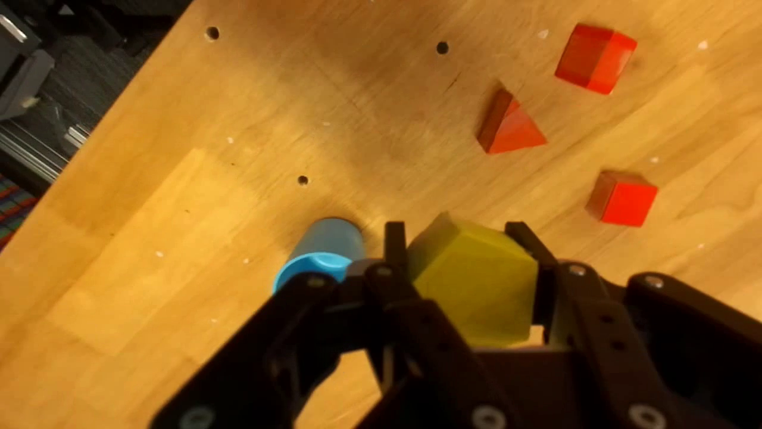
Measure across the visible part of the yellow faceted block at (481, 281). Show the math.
Physical span ≈ 4.6 cm
Edges: (427, 227), (529, 329)
Apparent span = √((529 − 427)² + (329 − 227)²) = 144 px
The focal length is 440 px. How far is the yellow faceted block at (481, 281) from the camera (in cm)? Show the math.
Distance from the camera = focal length × physical span / apparent span = 440 × 4.6 / 144 = 14.1 cm
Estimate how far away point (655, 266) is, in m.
0.42
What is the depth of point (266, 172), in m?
0.39
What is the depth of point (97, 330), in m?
0.46
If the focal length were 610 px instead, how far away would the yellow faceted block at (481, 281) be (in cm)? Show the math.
Distance from the camera = focal length × physical span / apparent span = 610 × 4.6 / 144 = 19.5 cm
